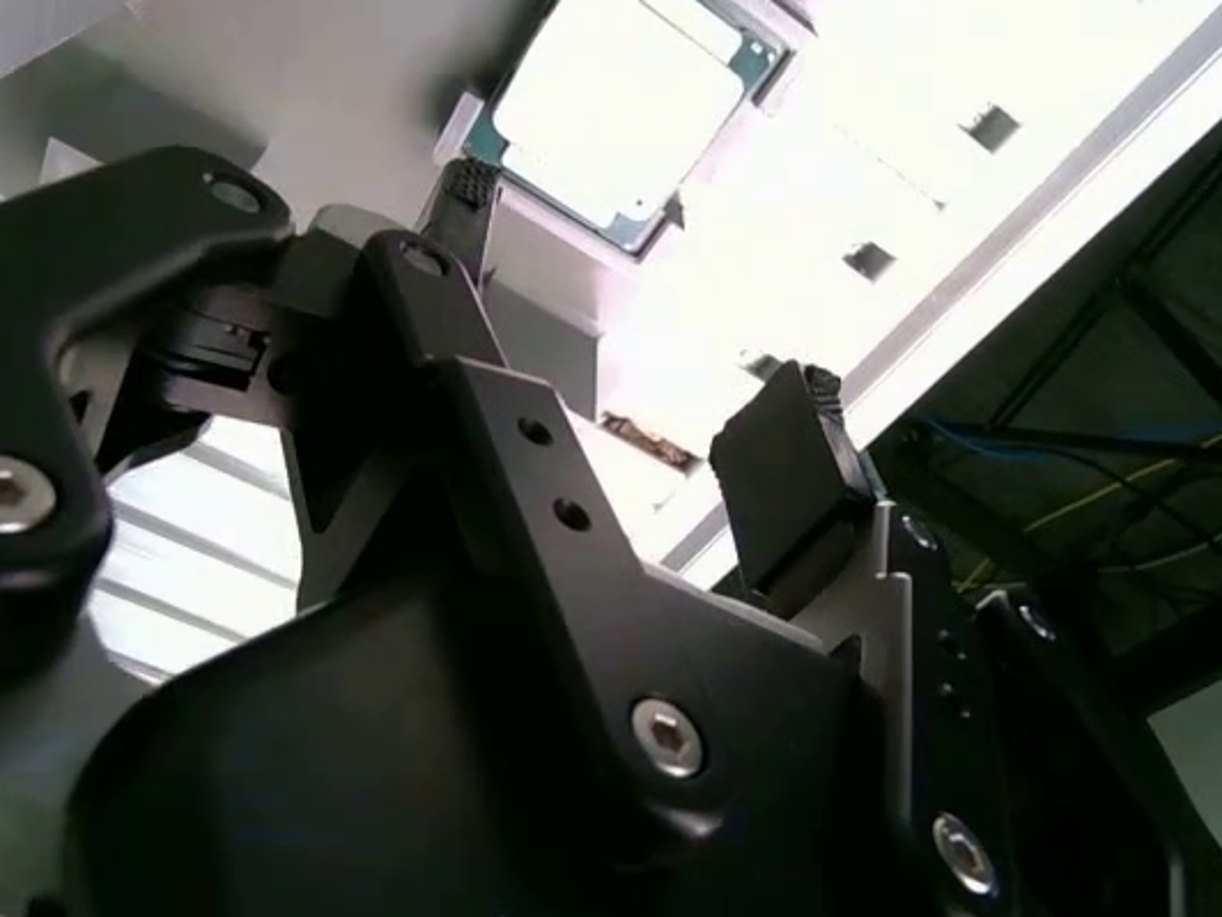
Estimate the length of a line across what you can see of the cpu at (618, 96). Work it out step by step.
Actual size ≈ 4.3 cm
Edge pixels: (531, 37), (701, 152)
Size in pixels = √((701 − 531)² + (152 − 37)²) = 205 px
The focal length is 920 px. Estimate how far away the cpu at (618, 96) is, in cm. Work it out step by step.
Distance from the camera = focal length × actual size / size in pixels = 920 × 4.3 / 205 = 19.3 cm
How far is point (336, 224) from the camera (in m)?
0.12
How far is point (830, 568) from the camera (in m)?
0.13
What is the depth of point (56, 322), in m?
0.08
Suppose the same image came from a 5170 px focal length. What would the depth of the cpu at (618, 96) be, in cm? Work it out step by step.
Distance from the camera = focal length × actual size / size in pixels = 5170 × 4.3 / 205 = 108.4 cm
